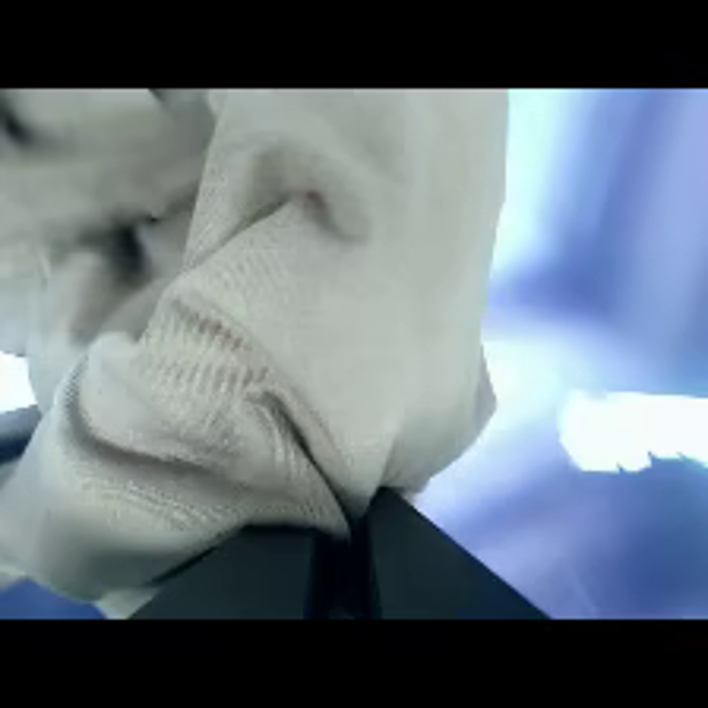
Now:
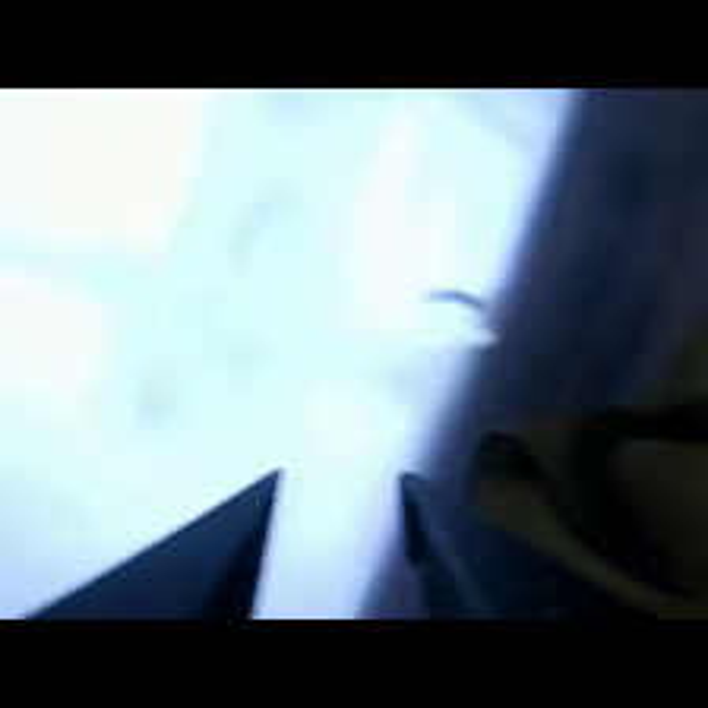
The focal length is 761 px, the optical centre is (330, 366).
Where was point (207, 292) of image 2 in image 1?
out of view
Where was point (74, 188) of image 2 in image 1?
out of view
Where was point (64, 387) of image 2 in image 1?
out of view
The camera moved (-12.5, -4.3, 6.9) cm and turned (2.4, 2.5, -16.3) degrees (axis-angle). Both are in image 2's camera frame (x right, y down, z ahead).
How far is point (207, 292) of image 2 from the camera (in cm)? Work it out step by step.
Same point in image 1: out of view, so can't triangulate
Depth by eye ≈ 24.3 cm
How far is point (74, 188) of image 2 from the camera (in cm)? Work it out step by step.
Same point in image 1: out of view, so can't triangulate
Depth by eye ≈ 23.0 cm
